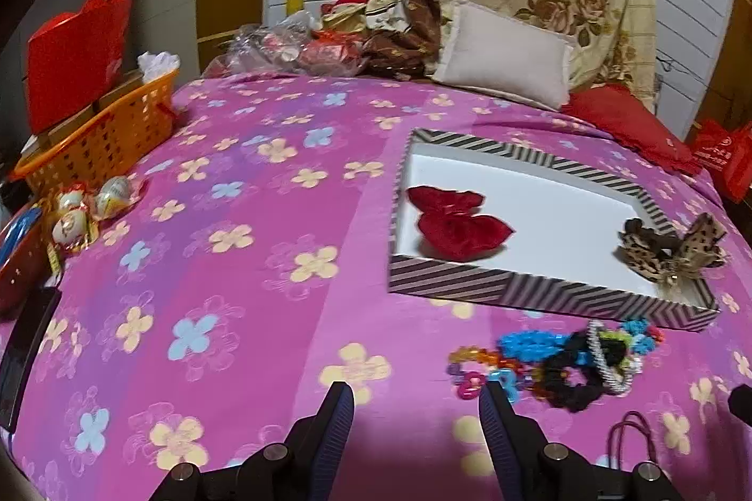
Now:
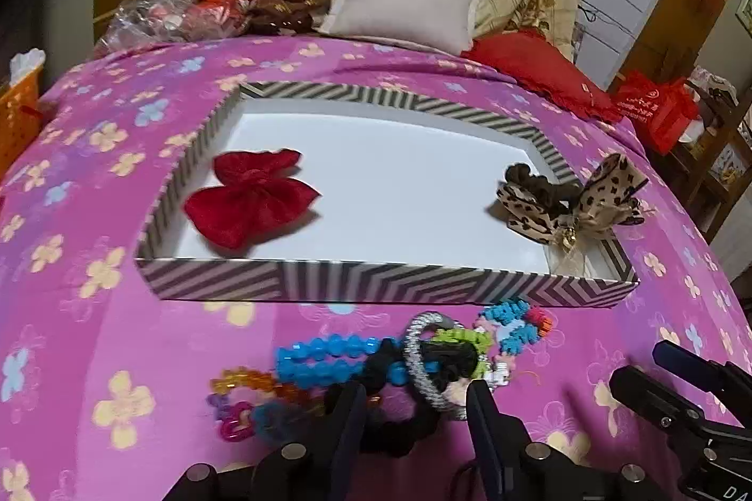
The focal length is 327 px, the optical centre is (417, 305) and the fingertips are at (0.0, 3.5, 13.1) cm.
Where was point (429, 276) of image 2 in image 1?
[596, 294]
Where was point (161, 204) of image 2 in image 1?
[395, 217]
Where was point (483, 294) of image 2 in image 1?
[623, 312]
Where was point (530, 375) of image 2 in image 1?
[650, 372]
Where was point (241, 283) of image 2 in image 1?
[473, 286]
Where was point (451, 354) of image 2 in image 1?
[612, 347]
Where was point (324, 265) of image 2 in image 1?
[540, 279]
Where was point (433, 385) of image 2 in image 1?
[607, 367]
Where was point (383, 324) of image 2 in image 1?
[562, 327]
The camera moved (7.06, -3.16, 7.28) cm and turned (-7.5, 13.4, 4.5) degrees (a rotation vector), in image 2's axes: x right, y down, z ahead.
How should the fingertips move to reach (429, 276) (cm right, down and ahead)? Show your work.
In image 1: (596, 294)
Lens distortion: too large to triangulate
Estimated depth ≈ 16.2 cm
Right of the camera = (x - centre x) · depth / focal length = (429 - 417) · 16.2 / 327 = 0.6 cm
Down from the camera = (y - centre y) · depth / focal length = (276 - 305) · 16.2 / 327 = -1.4 cm
From the fingertips = (right, down, depth) - fingertips = (0.6, -1.4, 16.2) - (0.0, 3.5, 13.1) = (0.6, -4.9, 3.1) cm
If I closed now, would that point be between the fingertips? no
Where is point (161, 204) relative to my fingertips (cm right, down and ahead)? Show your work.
In image 1: (395, 217)
Lens distortion: too large to triangulate
Estimated depth ≈ 13.6 cm
Right of the camera ≈ -14.4 cm
Down from the camera ≈ -5.7 cm
From the fingertips = (right, down, depth) - fingertips = (-14.4, -5.7, 13.6) - (0.0, 3.5, 13.1) = (-14.4, -9.2, 0.5) cm
If I closed now, would that point be between the fingertips? no
